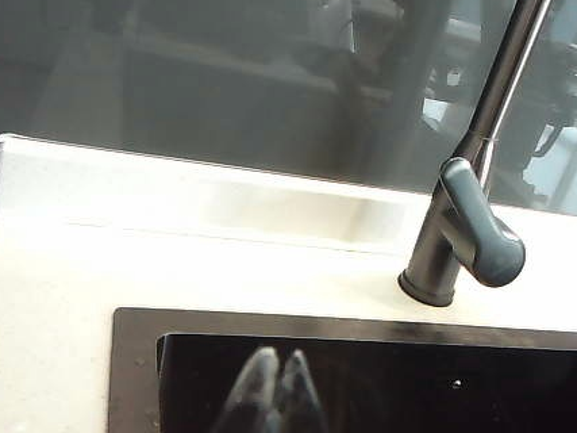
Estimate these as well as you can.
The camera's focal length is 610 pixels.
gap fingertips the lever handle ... 343 millimetres.
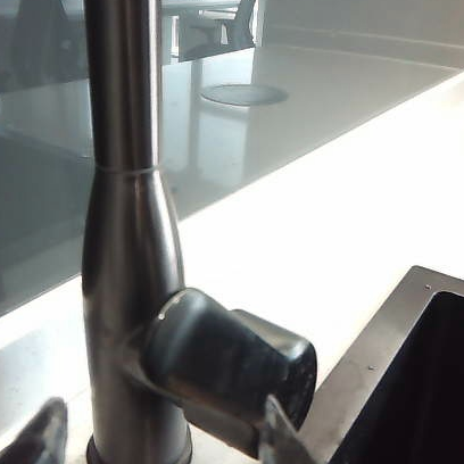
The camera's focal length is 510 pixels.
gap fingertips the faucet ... 63 millimetres.
